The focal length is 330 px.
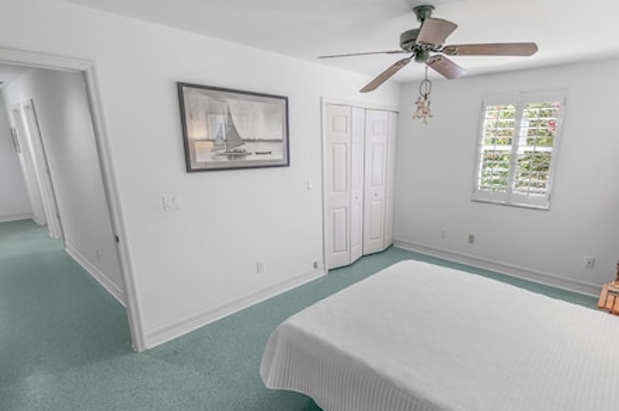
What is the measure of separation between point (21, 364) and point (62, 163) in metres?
2.43

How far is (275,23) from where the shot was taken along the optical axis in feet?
7.85

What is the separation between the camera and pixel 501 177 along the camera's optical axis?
3.63m

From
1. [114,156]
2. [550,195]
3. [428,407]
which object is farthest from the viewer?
[550,195]

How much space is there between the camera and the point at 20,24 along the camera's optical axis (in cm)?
215

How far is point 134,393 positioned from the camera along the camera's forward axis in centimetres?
228

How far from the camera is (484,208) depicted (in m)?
3.81

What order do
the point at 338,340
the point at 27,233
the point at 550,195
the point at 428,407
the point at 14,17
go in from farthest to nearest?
1. the point at 27,233
2. the point at 550,195
3. the point at 14,17
4. the point at 338,340
5. the point at 428,407

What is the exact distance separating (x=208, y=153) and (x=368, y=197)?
7.26ft

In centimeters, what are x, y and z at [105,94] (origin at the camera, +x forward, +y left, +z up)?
(245, 126, 70)

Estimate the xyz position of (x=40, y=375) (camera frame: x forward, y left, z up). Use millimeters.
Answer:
(2561, 1798, -1179)

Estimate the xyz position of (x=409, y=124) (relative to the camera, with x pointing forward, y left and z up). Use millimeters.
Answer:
(4439, -1393, 1093)

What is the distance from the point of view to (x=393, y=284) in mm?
2264

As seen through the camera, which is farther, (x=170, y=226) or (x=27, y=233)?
(x=27, y=233)

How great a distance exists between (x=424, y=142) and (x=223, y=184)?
2.67 metres

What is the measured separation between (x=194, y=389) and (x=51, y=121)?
3594 mm

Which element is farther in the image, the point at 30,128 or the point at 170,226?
the point at 30,128

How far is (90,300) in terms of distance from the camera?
3664mm

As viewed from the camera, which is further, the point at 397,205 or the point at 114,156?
the point at 397,205

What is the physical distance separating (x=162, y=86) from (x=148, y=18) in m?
0.41

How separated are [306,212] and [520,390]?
2.76m

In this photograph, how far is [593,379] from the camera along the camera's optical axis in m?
1.23

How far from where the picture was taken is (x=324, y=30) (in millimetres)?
2450
